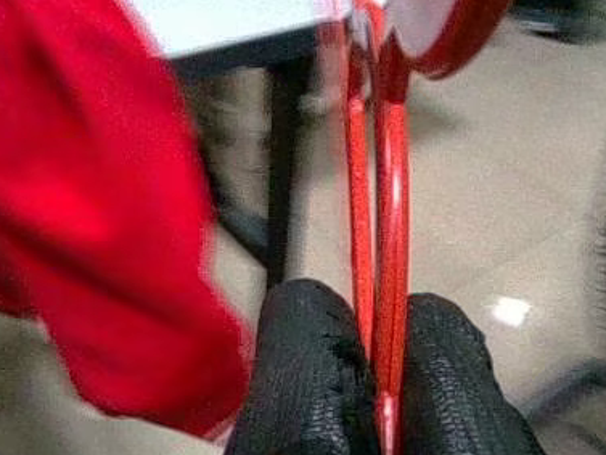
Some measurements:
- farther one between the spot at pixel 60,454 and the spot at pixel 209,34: the spot at pixel 60,454
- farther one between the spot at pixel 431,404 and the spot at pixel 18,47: the spot at pixel 18,47
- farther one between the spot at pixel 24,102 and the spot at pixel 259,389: the spot at pixel 24,102
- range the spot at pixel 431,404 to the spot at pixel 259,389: 2 cm
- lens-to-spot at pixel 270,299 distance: 8 cm
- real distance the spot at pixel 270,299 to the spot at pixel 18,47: 18 cm
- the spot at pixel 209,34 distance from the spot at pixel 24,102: 12 cm
